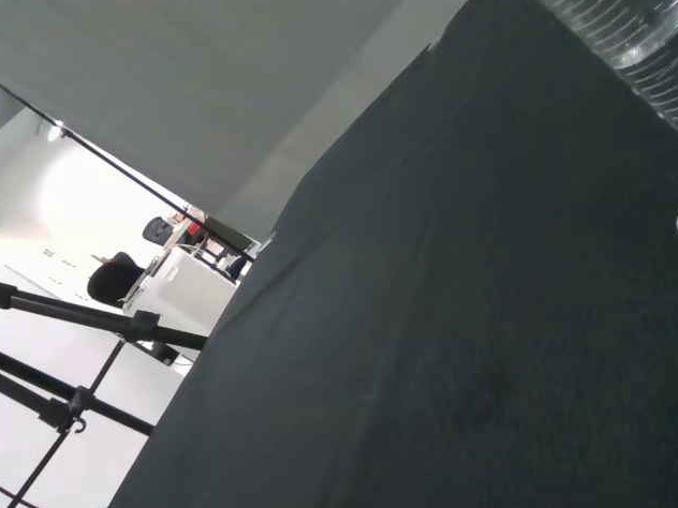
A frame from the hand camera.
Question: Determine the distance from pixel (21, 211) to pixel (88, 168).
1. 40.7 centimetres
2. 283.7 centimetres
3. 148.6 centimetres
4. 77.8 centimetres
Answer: 4

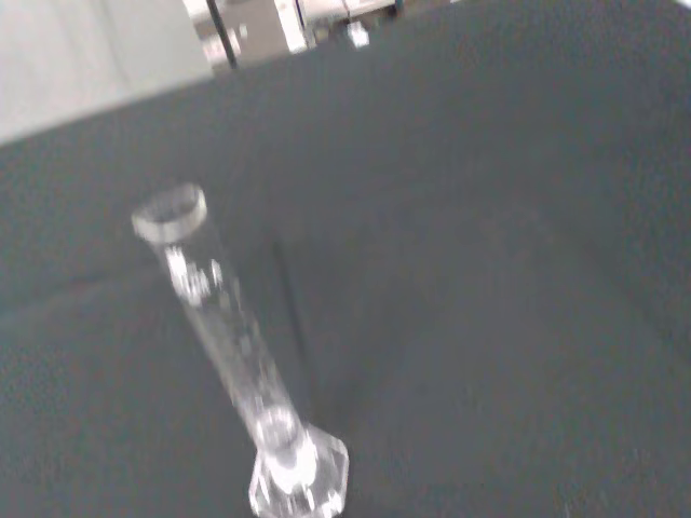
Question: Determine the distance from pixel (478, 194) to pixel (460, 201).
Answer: 1.7 centimetres

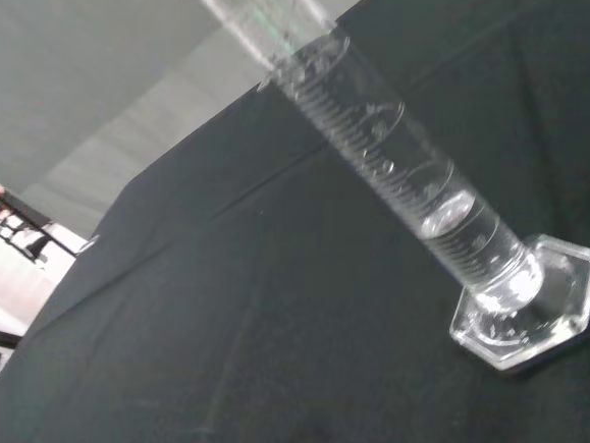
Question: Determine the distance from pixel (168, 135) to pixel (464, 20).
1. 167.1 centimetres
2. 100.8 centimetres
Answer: 1

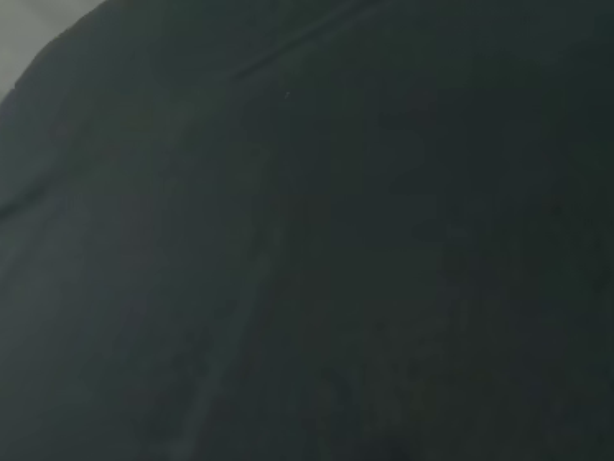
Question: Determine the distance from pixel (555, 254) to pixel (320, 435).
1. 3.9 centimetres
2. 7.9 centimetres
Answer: 2

